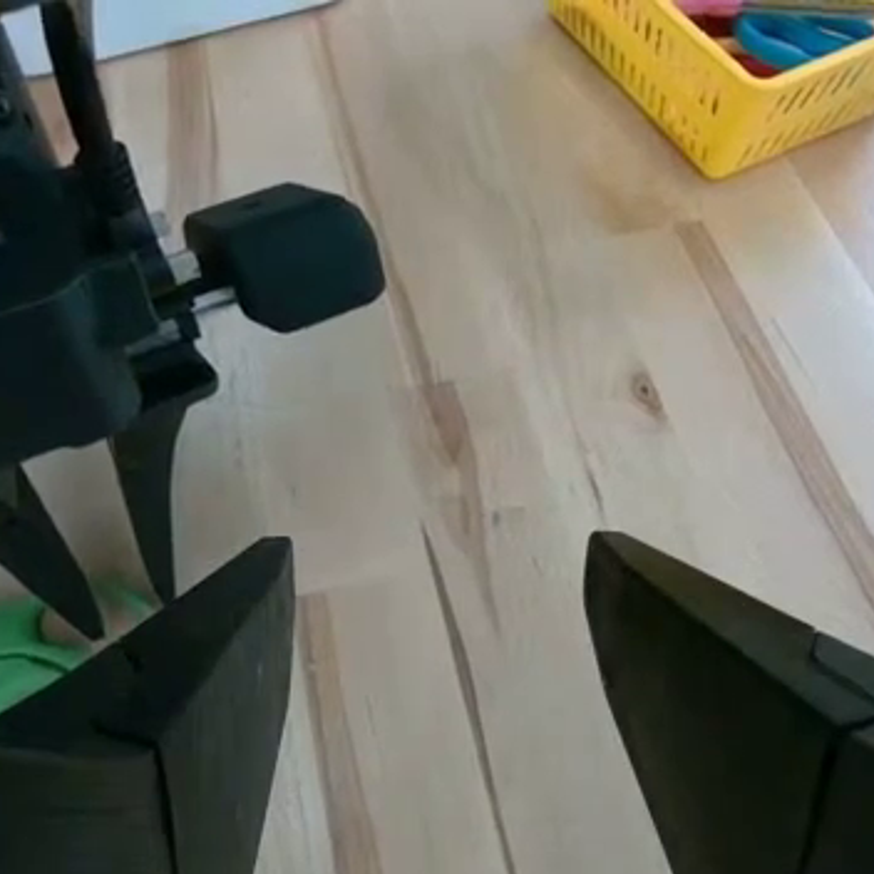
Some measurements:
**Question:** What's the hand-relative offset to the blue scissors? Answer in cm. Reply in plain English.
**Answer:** The blue scissors are 16.1 centimeters to the right, 9.4 centimeters up and 27.3 centimeters forward.

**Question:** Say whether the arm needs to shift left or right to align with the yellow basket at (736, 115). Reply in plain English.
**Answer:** The yellow basket? right.

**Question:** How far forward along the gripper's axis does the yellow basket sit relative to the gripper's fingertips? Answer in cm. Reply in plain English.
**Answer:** 21.2 centimeters.

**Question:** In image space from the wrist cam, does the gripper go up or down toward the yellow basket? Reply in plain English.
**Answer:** The gripper should go up.

